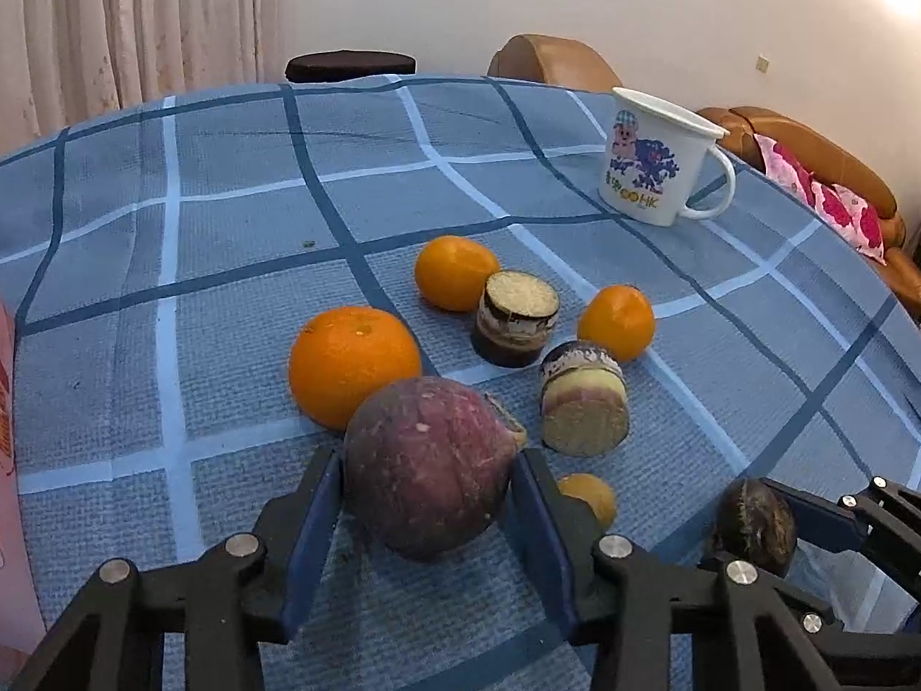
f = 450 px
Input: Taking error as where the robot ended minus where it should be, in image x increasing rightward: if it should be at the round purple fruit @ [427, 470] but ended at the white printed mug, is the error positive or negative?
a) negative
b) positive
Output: b)
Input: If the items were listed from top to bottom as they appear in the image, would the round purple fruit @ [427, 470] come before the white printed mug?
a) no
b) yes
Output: a)
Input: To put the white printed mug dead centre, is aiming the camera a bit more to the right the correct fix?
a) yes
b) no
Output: a)
